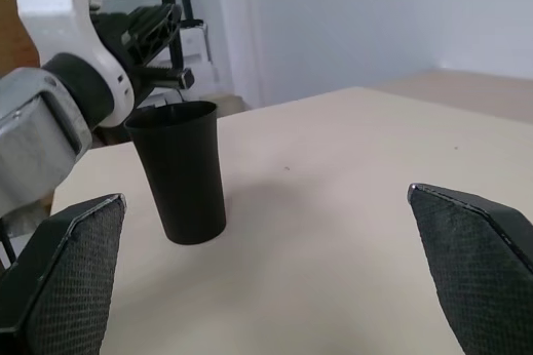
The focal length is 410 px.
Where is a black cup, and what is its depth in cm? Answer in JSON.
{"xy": [179, 172], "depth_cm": 31.5}
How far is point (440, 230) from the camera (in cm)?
8.8
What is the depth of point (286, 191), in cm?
41.2
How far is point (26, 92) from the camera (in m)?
0.201
